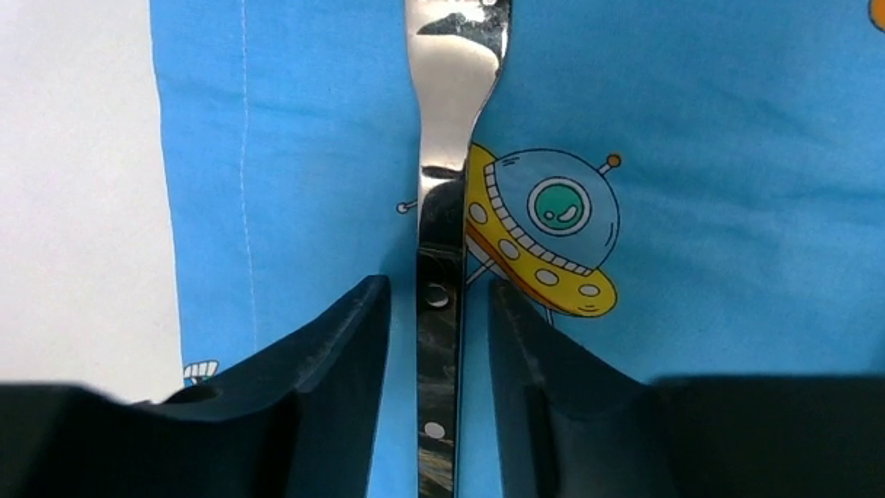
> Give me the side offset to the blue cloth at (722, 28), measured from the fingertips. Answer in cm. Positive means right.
5.6
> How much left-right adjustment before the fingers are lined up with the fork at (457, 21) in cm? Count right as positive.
0.5
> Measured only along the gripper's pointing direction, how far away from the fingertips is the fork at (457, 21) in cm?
2.8
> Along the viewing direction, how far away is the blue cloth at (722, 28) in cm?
10.9
